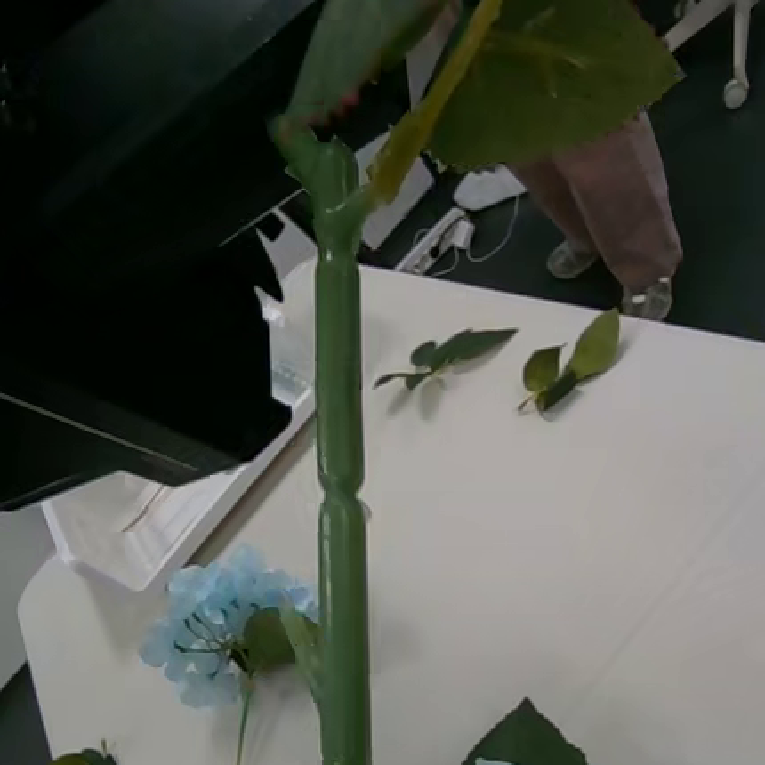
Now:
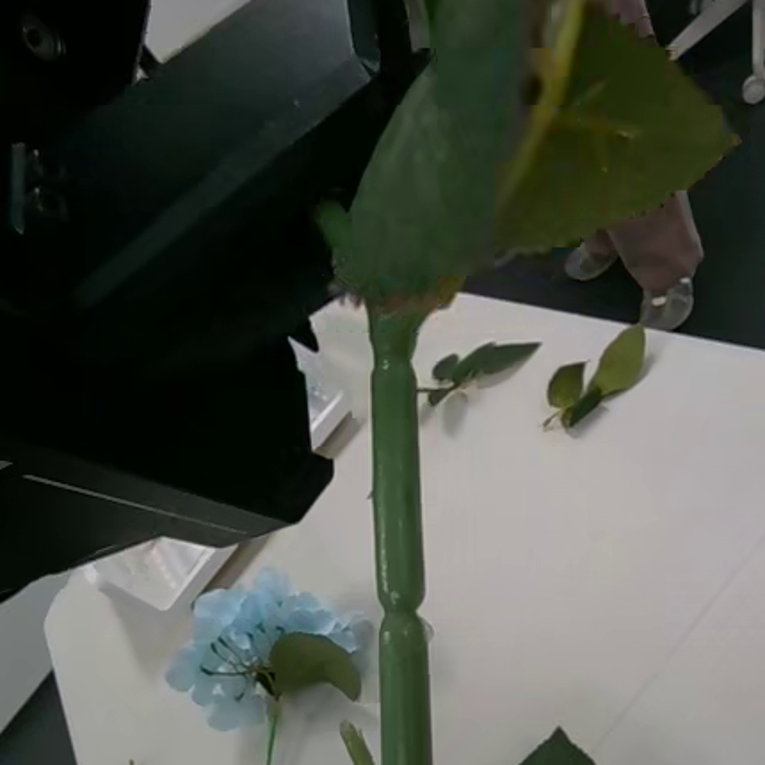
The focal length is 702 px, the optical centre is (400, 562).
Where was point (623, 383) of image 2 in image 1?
[598, 367]
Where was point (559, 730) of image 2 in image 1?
[527, 700]
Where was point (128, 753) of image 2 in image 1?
[101, 734]
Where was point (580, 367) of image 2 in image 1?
[556, 351]
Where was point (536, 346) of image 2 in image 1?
[513, 332]
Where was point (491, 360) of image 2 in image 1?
[468, 346]
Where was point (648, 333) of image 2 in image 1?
[622, 319]
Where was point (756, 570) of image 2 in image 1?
[721, 547]
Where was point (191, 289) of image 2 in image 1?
[154, 204]
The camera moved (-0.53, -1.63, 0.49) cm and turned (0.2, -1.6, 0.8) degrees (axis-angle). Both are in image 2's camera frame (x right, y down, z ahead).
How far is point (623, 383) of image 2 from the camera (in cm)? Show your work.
In image 1: (598, 367)
Lens distortion: small
Corrected for the turn = (598, 367) rotated by (-0.2, 1.6, -0.8) degrees = (616, 365)
Disparity in y = 365 - 383 = -18 px
Pixels from centre = 365 - 562 = -197 px
Depth = (focal length * move down - pixels from centre * move ahead) / disparity = (702 * (-1.63) - (-197) * 0.49) / (-18) = (-1144.26 - (-96.53)) / (-18) = -1047.73 / (-18) = 58.2 cm
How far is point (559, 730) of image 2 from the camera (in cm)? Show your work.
In image 1: (527, 700)
Lens distortion: small
Corrected for the turn = (527, 700) rotated by (-0.2, 1.6, -0.8) degrees = (549, 701)
Disparity in y = 701 - 730 = -29 px
Pixels from centre = 701 - 562 = 139 px
Depth = (focal length * move down - pixels from centre * move ahead) / disparity = (702 * (-1.63) - 139 * 0.49) / (-29) = (-1144.26 - 68.11) / (-29) = -1212.37 / (-29) = 41.8 cm
